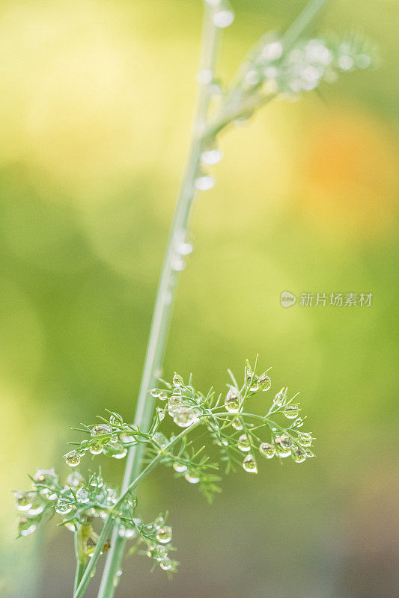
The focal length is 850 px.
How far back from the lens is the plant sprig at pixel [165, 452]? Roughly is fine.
Somewhere near 7 in.
